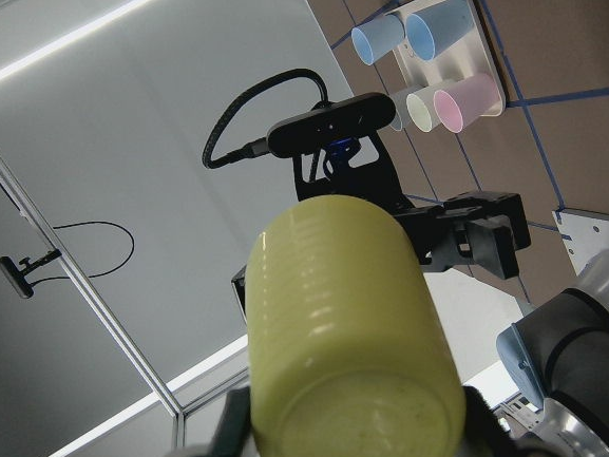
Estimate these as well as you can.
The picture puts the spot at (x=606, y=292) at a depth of 68.4cm.
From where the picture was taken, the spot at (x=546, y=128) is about 73.8cm away.
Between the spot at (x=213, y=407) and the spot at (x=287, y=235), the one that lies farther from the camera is the spot at (x=213, y=407).
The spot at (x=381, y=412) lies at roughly 12.0cm from the camera.
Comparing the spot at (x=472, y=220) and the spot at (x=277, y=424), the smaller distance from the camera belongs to the spot at (x=277, y=424).
